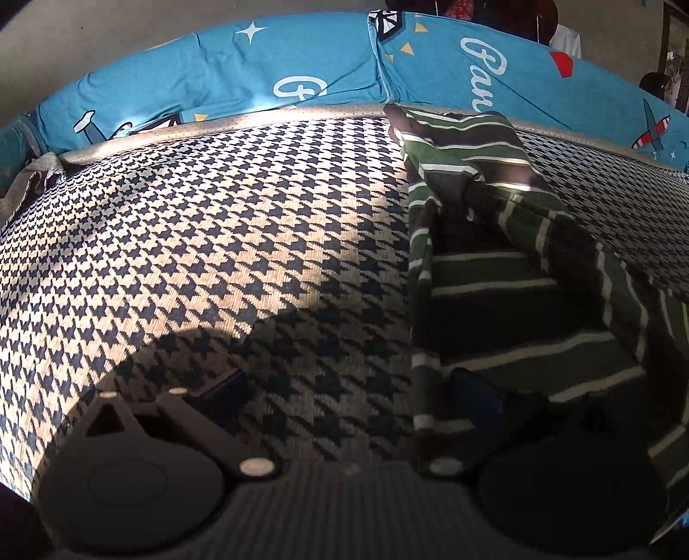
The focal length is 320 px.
Input: From the camera's point of view, is the spot at (611, 353) or the spot at (575, 286) farther away?
Output: The spot at (575, 286) is deeper.
Input: How far does the spot at (216, 154) lie from the point of view of this shot?
Output: Around 33 cm.
Input: From this vantage point, how far off is the spot at (608, 370)?
Output: Roughly 14 cm from the viewpoint.
